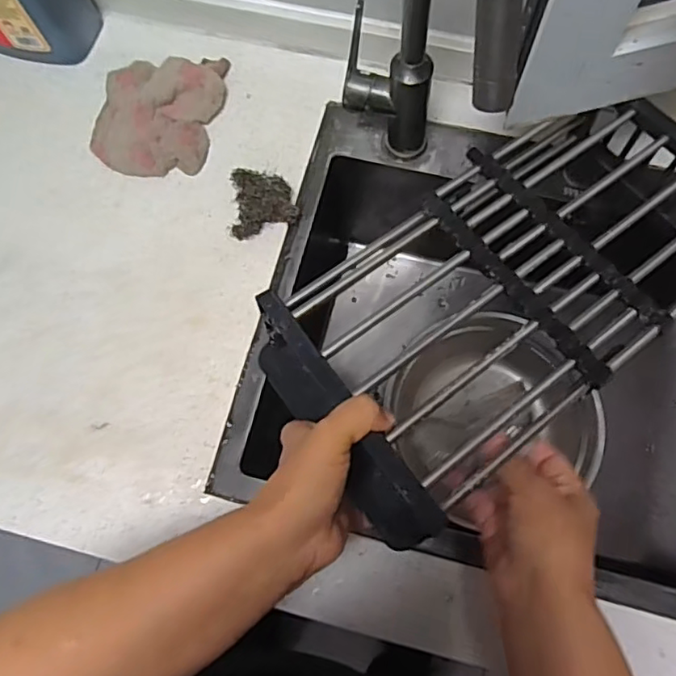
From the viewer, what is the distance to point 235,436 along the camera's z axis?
1.904 ft

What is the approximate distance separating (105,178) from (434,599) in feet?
1.783

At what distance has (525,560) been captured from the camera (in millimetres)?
368

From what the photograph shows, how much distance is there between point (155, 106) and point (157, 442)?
37.2 centimetres

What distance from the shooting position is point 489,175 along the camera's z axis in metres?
0.466

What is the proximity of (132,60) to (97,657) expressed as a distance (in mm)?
635

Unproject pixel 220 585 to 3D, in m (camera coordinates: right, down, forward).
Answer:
(-0.063, 0.131, 0.335)

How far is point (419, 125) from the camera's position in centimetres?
61.5

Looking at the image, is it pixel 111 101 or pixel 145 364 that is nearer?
pixel 145 364

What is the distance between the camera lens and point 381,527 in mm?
448

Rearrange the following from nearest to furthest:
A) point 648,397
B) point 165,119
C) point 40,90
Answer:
point 165,119, point 40,90, point 648,397

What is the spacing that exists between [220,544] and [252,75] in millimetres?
559

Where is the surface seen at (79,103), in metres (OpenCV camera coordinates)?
(-0.310, -0.282, 0.700)

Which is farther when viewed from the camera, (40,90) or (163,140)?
(40,90)

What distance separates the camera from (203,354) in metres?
0.599

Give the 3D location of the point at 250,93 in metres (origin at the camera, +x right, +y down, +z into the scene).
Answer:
(-0.103, -0.292, 0.686)

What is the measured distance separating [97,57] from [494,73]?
1.925 feet

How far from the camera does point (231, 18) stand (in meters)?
0.713

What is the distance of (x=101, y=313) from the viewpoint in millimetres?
613

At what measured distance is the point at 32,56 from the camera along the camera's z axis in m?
0.699

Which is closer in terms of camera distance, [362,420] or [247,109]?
[362,420]

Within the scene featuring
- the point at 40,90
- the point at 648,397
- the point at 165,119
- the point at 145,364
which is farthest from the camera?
the point at 648,397

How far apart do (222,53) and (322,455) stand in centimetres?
56.1
